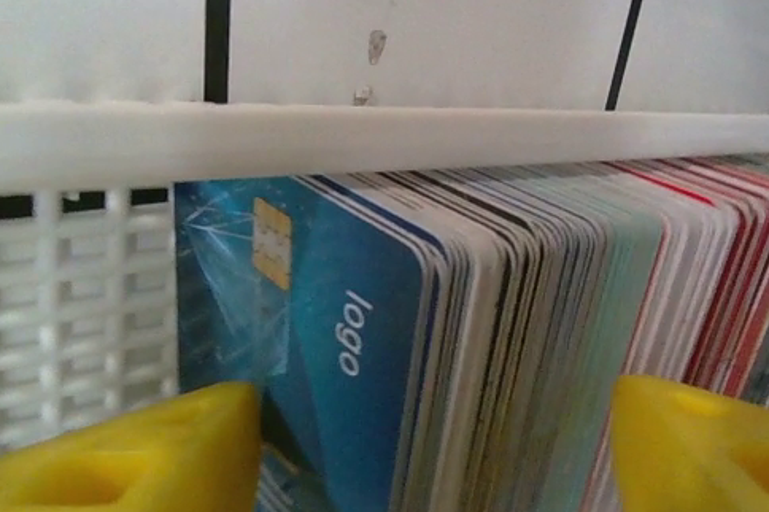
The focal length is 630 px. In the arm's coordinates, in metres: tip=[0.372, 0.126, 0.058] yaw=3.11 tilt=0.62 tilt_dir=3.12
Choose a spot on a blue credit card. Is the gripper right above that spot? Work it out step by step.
Blue credit card: pixel (309, 323)
Spot straight below the gripper: (432, 410)
Offset right in the image ≈ -0.017 m
Offset up in the image ≈ 0.022 m
Image right, in the arm's axes = (cos(yaw), sin(yaw)) = (cos(3.11), sin(3.11)) = (-1.000, 0.032)
Image up, in the arm's axes = (-sin(yaw), cos(yaw)) = (-0.032, -1.000)
Move = offset right × image right + offset up × image up = -0.017 × (-1.000, 0.032) + 0.022 × (-0.032, -1.000) = (0.016, -0.023) m
Goal = tip + move = (0.372, 0.126) + (0.016, -0.023) = (0.388, 0.103) m
Distance to move = √(0.016² + (-0.023)²) = 0.028 m
Lined up (within 0.02 m)? 0.028 ≥ 0.02, so no
